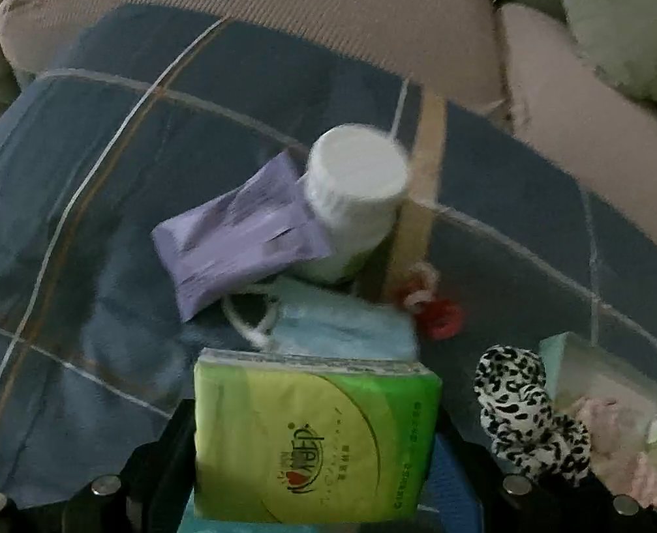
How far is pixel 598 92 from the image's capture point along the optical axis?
1.703ft

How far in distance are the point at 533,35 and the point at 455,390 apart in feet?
2.231

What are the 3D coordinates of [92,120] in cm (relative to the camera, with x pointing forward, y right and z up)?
(25.0, -17.4, 11.4)

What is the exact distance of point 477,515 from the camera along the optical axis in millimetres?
66

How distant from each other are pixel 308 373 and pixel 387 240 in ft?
0.660

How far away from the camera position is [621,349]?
0.310 m

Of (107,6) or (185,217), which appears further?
(107,6)

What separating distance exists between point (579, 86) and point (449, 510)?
0.673 meters

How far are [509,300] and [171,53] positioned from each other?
13.89 inches

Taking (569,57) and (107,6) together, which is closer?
(107,6)

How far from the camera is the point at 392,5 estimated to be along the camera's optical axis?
44.1 cm

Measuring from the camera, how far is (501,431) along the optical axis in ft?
0.525

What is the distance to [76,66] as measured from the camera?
0.270 metres

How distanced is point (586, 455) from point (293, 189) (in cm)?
20.1

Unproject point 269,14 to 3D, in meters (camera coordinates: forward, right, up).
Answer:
(0.377, -0.061, 0.282)

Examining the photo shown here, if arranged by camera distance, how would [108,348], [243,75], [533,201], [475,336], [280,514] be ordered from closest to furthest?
[280,514]
[108,348]
[475,336]
[243,75]
[533,201]

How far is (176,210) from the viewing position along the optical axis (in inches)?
9.67

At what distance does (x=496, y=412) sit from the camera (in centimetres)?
16.1

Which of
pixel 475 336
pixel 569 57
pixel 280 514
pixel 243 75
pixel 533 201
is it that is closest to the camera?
pixel 280 514

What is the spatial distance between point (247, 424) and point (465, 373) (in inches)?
8.19

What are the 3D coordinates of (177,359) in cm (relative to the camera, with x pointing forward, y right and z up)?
(21.7, -8.8, -5.3)

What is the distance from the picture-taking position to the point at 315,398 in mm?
92

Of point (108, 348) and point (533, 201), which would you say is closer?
point (108, 348)
